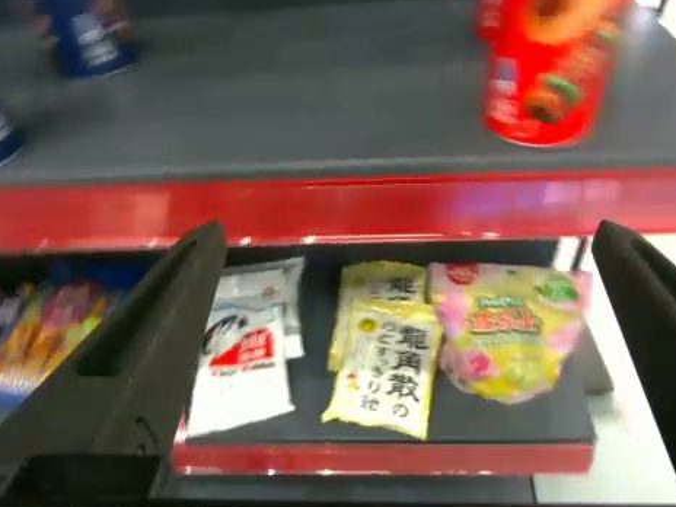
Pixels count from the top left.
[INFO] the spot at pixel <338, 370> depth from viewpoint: 66 cm.
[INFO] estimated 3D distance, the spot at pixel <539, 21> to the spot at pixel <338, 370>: 52 cm.
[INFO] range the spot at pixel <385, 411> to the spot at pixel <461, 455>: 11 cm.
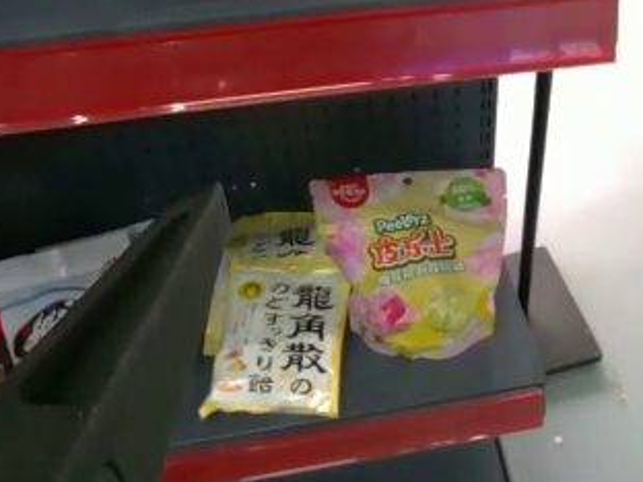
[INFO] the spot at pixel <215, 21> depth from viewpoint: 35 cm.
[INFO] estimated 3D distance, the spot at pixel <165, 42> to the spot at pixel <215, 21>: 3 cm.
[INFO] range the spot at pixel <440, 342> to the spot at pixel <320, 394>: 13 cm.
